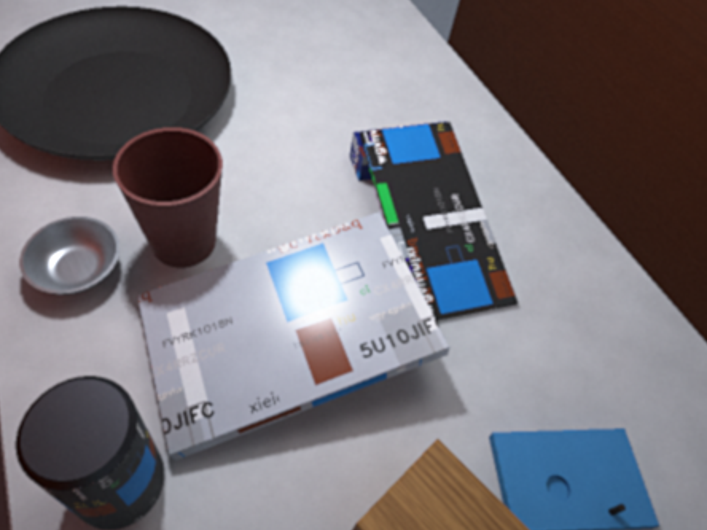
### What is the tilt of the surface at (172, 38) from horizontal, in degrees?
roughly 27°

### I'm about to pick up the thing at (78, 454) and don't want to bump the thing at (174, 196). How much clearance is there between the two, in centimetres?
roughly 14.6 cm

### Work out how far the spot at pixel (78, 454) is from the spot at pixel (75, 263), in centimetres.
roughly 25.0 cm

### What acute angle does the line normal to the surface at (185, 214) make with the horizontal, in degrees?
roughly 7°

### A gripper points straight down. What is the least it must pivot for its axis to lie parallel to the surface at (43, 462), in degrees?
roughly 90°

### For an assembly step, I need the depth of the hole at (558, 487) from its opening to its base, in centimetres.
roughly 0.6 cm

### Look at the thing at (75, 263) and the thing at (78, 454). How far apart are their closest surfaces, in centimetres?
roughly 12.6 cm

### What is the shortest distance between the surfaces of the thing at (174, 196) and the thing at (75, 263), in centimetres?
roughly 2.2 cm

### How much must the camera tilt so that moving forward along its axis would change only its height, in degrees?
roughly 35°

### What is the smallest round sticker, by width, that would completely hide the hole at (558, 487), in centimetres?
roughly 1.9 cm

